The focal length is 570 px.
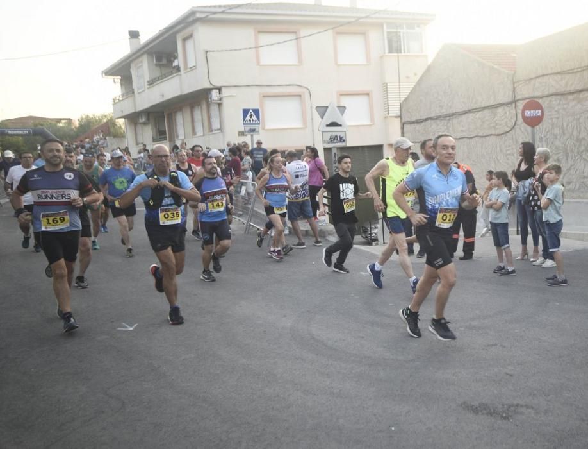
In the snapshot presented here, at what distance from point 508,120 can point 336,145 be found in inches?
249

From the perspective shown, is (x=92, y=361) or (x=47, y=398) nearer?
(x=47, y=398)

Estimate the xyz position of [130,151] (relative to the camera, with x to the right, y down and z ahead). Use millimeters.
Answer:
(-11678, -5208, 40500)

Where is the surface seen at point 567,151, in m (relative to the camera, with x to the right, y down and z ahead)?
(6.78, -1.82, 14.03)

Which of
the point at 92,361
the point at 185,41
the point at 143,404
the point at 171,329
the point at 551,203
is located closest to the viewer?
the point at 143,404

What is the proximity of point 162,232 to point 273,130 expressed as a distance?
22.2 m

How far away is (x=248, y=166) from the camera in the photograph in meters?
19.1

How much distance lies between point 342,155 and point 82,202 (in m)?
4.31

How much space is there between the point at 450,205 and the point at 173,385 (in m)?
3.02

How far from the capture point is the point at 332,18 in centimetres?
2823

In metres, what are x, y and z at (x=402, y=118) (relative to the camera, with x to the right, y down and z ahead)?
(4.01, -3.89, 20.86)

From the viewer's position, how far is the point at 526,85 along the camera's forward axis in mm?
15203

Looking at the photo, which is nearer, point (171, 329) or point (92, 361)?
point (92, 361)

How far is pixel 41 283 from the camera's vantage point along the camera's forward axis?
8.60 m

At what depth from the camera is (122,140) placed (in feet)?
178

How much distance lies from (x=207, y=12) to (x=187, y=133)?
7399mm

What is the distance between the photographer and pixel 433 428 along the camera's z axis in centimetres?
359

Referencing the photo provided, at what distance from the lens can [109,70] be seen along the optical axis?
127ft

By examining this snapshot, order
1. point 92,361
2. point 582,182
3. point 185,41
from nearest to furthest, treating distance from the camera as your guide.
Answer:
point 92,361, point 582,182, point 185,41

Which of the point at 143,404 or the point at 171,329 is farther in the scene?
the point at 171,329

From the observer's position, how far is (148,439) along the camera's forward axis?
11.7 ft

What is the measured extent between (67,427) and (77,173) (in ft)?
10.6

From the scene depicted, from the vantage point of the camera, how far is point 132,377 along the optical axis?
15.3 ft
